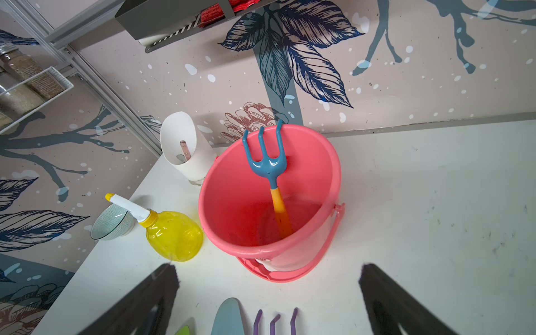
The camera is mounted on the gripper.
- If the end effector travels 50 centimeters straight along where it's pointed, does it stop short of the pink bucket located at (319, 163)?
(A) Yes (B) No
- B
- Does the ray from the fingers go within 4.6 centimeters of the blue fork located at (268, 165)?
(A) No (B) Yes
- A
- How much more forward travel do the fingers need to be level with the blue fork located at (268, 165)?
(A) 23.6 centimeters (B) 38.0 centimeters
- A
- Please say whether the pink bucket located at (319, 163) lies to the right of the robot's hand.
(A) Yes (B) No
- A
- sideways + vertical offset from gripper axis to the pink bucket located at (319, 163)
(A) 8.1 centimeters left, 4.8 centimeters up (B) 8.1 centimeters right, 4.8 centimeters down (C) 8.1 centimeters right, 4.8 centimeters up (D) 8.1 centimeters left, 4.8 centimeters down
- B
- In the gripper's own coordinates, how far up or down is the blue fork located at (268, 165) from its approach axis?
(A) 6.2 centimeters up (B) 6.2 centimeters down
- B
